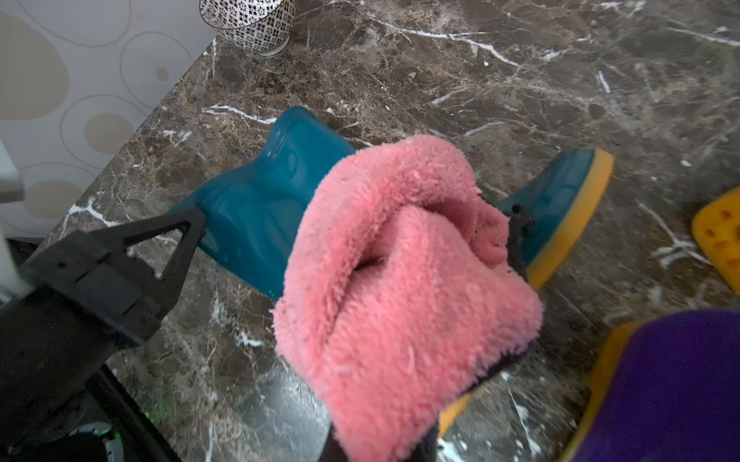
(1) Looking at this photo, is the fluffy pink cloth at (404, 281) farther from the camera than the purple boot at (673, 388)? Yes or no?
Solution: No
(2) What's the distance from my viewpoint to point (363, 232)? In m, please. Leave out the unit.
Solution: 0.074
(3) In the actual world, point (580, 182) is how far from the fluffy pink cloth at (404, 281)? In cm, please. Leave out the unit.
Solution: 17.2
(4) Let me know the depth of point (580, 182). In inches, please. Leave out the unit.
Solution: 6.8
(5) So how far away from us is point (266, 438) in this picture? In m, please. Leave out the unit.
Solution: 0.237
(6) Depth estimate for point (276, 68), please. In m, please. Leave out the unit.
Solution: 0.352
